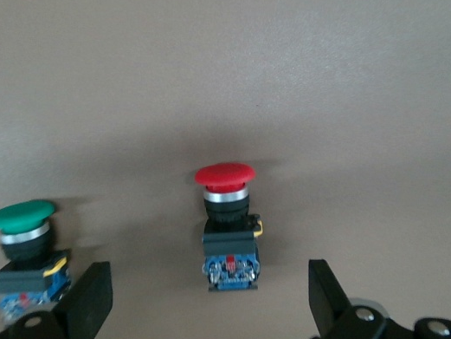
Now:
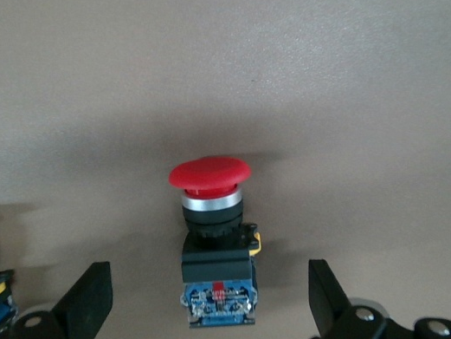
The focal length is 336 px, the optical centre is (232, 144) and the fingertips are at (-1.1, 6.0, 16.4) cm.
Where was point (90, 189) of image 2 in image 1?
[132, 186]
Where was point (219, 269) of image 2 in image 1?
[231, 246]
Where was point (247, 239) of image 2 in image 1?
[252, 225]
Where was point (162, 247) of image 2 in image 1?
[188, 229]
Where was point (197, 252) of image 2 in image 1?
[214, 233]
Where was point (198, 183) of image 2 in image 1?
[215, 182]
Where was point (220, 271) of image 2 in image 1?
[231, 248]
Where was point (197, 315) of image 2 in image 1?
[214, 281]
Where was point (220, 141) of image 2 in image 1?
[232, 151]
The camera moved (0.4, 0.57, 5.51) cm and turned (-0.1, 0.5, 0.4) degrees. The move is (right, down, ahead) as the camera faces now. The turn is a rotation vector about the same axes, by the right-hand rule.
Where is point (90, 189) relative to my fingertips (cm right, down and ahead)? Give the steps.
Match in image 1: (132, 186)
Lens distortion: small
With the camera's turn undone = (132, 186) rotated by (0.1, -0.5, -0.4) degrees = (129, 186)
Parallax in x = 129 - 90 = 39 px
Pixels from centre = 129 - 232 = -103 px
Depth = (focal length × move right - pixels from centre × move ahead) / parallax = (336 × 0.4 - (-103) × 5.51) / 39 = (134.4 - (-567.53)) / 39 = 701.93 / 39 = 18.0 cm
Right of the camera = (x - centre x) × depth / focal length = (90 - 232) × 18.0 / 336 = -7.6 cm
Down from the camera = (y - centre y) × depth / focal length = (189 - 144) × 18.0 / 336 = 2.4 cm
Offset = (right, down, depth) - fingertips = (-7.6, 2.4, 18.0) - (-1.1, 6.0, 16.4) = (-6.5, -3.6, 1.6) cm
If I closed now, would that point be between the fingertips? no
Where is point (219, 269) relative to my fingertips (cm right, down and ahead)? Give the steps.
Match in image 1: (231, 246)
Lens distortion: small
With the camera's turn undone = (231, 246) rotated by (0.1, -0.5, -0.4) degrees = (229, 245)
Parallax in y = 245 - 269 = -24 px
Pixels from centre = 245 - 144 = 101 px
Depth = (focal length × move down - pixels from centre × move ahead) / parallax = (336 × 0.57 - 101 × 5.51) / (-24) = (191.52 - 556.51) / (-24) = -364.99 / (-24) = 15.2 cm
Right of the camera = (x - centre x) × depth / focal length = (219 - 232) × 15.2 / 336 = -0.6 cm
Down from the camera = (y - centre y) × depth / focal length = (269 - 144) × 15.2 / 336 = 5.7 cm
Offset = (right, down, depth) - fingertips = (-0.6, 5.7, 15.2) - (-1.1, 6.0, 16.4) = (0.5, -0.3, -1.2) cm
If I closed now, would that point be between the fingertips? yes
